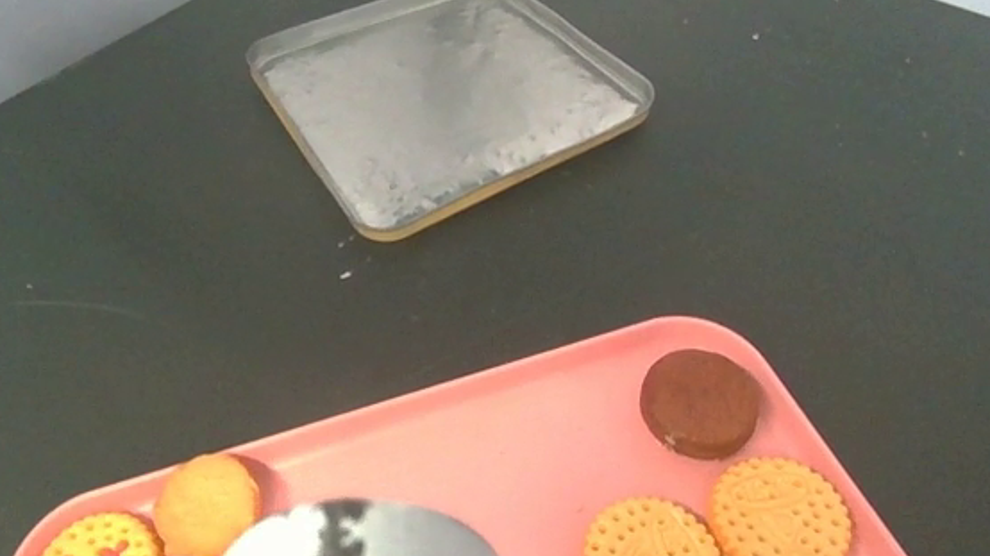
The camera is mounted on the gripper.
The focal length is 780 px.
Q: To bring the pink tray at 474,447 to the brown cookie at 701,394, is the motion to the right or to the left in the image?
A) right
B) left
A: A) right
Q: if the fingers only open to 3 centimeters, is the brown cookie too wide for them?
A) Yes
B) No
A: A) Yes
